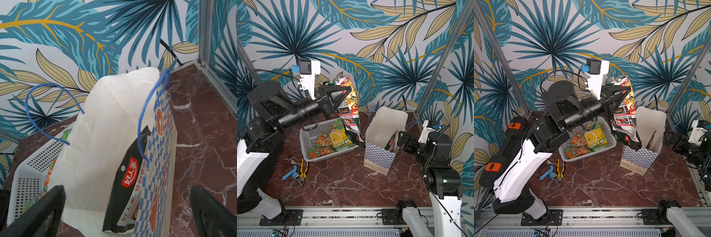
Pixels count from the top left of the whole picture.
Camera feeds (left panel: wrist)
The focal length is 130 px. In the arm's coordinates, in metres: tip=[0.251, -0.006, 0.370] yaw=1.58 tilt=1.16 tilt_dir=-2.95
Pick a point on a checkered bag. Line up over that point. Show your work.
Checkered bag: at (104, 144)
Where the gripper would land: (179, 218)
Gap right in the image ≈ -0.156 m
Gap up in the image ≈ 0.159 m
Image right, in the arm's axes = (cos(yaw), sin(yaw)) = (cos(1.58), sin(1.58)) = (-0.009, 1.000)
Image up, in the arm's axes = (-sin(yaw), cos(yaw)) = (-1.000, -0.009)
Move = gap right × image right + gap up × image up = -0.156 × (-0.009, 1.000) + 0.159 × (-1.000, -0.009) = (-0.158, -0.157) m
New position = tip + move = (0.251, -0.006) + (-0.158, -0.157) = (0.093, -0.163) m
Distance to move = √((-0.158)² + (-0.157)²) = 0.223 m
Lined up before the move (within 0.02 m)? 0.223 ≥ 0.02, so no
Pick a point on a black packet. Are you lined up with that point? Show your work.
Black packet: at (129, 178)
Where the gripper would land: (179, 218)
Gap right in the image ≈ -0.051 m
Gap up in the image ≈ 0.044 m
Image right, in the arm's axes = (cos(yaw), sin(yaw)) = (cos(1.58), sin(1.58)) = (-0.009, 1.000)
Image up, in the arm's axes = (-sin(yaw), cos(yaw)) = (-1.000, -0.009)
Move = gap right × image right + gap up × image up = -0.051 × (-0.009, 1.000) + 0.044 × (-1.000, -0.009) = (-0.044, -0.051) m
New position = tip + move = (0.251, -0.006) + (-0.044, -0.051) = (0.207, -0.057) m
Distance to move = √((-0.044)² + (-0.051)²) = 0.067 m
Lined up (within 0.02 m)? 0.067 ≥ 0.02, so no
